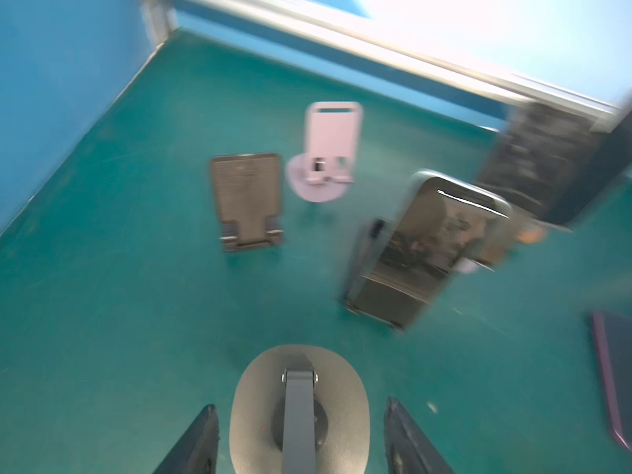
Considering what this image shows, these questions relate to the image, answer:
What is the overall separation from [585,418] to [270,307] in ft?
1.206

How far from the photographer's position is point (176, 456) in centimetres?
5.8

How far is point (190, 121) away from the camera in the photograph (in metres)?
0.383

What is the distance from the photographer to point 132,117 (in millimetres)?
366

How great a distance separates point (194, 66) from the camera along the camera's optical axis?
1.440 feet

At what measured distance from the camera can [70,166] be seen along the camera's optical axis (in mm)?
312

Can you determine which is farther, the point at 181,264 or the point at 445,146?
the point at 445,146

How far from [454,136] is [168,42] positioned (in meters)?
0.503

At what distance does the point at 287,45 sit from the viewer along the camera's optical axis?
1.578 ft

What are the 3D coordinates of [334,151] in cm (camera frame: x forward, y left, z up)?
(31.8, -2.0, 9.0)

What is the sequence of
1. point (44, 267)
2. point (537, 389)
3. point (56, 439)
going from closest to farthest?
1. point (56, 439)
2. point (44, 267)
3. point (537, 389)

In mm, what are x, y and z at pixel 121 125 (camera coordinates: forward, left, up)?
(355, 265, 140)

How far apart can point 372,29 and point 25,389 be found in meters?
0.567

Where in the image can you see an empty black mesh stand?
[245, 200]

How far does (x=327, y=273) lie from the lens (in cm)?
31.5

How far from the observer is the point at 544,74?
0.437 m

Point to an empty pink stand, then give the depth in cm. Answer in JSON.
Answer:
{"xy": [327, 151], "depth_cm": 31.7}

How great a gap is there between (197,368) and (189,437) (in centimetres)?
20.6
